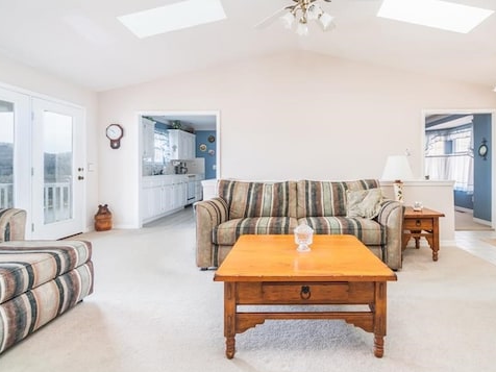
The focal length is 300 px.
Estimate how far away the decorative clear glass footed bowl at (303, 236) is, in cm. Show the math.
Edge pixels: (303, 221), (303, 251)
Real span: about 21.2 cm
Span in pixels = 251 - 221 = 30 px
Depth = focal length * real span / span in pixels = 300 * 21.2 / 30 = 212.0 cm
